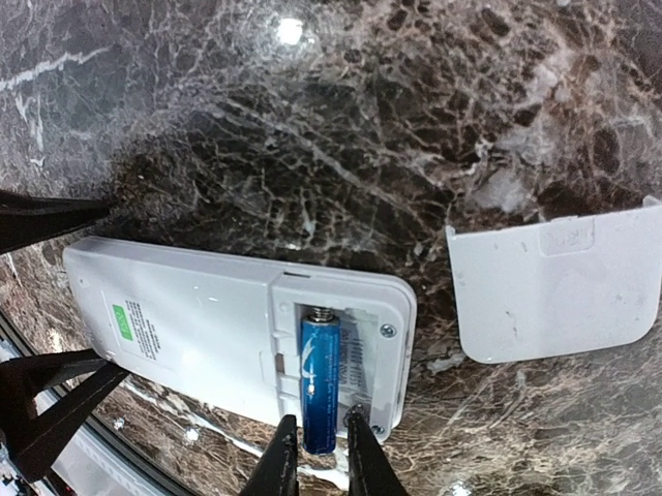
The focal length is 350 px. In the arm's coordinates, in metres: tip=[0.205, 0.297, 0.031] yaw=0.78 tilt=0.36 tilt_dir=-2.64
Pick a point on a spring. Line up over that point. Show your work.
Spring: at (322, 312)
Spot straight below the gripper: (343, 386)
Gap right in the picture ≈ -0.003 m
Gap up in the picture ≈ 0.035 m
Picture right, in the arm's axes = (cos(yaw), sin(yaw)) = (cos(0.78), sin(0.78)) = (0.711, 0.703)
Picture up, in the arm's axes = (-sin(yaw), cos(yaw)) = (-0.703, 0.711)
Move = gap right * picture right + gap up * picture up = -0.003 * (0.711, 0.703) + 0.035 * (-0.703, 0.711) = (-0.027, 0.023) m
New position = tip + move = (0.205, 0.297) + (-0.027, 0.023) = (0.178, 0.320) m
Distance to move = sqrt((-0.027)^2 + 0.023^2) = 0.035 m
Lined up before moving (within 0.02 m)? 0.035 >= 0.02, so no
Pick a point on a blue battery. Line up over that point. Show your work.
Blue battery: at (319, 377)
Spot straight below the gripper: (343, 386)
Gap right in the picture ≈ -0.002 m
Gap up in the picture ≈ 0.018 m
Picture right, in the arm's axes = (cos(yaw), sin(yaw)) = (cos(0.78), sin(0.78)) = (0.711, 0.703)
Picture up, in the arm's axes = (-sin(yaw), cos(yaw)) = (-0.703, 0.711)
Move = gap right * picture right + gap up * picture up = -0.002 * (0.711, 0.703) + 0.018 * (-0.703, 0.711) = (-0.014, 0.011) m
New position = tip + move = (0.205, 0.297) + (-0.014, 0.011) = (0.191, 0.308) m
Distance to move = sqrt((-0.014)^2 + 0.011^2) = 0.018 m
Lined up before moving (within 0.02 m)? 0.018 < 0.02, so yes
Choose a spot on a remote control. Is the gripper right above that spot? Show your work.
Remote control: at (197, 320)
Spot straight below the gripper: (343, 386)
Gap right in the picture ≈ -0.041 m
Gap up in the picture ≈ 0.027 m
Picture right, in the arm's axes = (cos(yaw), sin(yaw)) = (cos(0.78), sin(0.78)) = (0.711, 0.703)
Picture up, in the arm's axes = (-sin(yaw), cos(yaw)) = (-0.703, 0.711)
Move = gap right * picture right + gap up * picture up = -0.041 * (0.711, 0.703) + 0.027 * (-0.703, 0.711) = (-0.048, -0.010) m
New position = tip + move = (0.205, 0.297) + (-0.048, -0.010) = (0.157, 0.287) m
Distance to move = sqrt((-0.048)^2 + (-0.010)^2) = 0.049 m
Lined up (within 0.02 m)? 0.049 >= 0.02, so no
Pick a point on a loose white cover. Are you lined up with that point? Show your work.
Loose white cover: at (559, 284)
Spot straight below the gripper: (343, 386)
Gap right in the picture ≈ 0.053 m
Gap up in the picture ≈ 0.050 m
Picture right, in the arm's axes = (cos(yaw), sin(yaw)) = (cos(0.78), sin(0.78)) = (0.711, 0.703)
Picture up, in the arm's axes = (-sin(yaw), cos(yaw)) = (-0.703, 0.711)
Move = gap right * picture right + gap up * picture up = 0.053 * (0.711, 0.703) + 0.050 * (-0.703, 0.711) = (0.003, 0.073) m
New position = tip + move = (0.205, 0.297) + (0.003, 0.073) = (0.208, 0.370) m
Distance to move = sqrt(0.003^2 + 0.073^2) = 0.073 m
Lined up (within 0.02 m)? 0.073 >= 0.02, so no
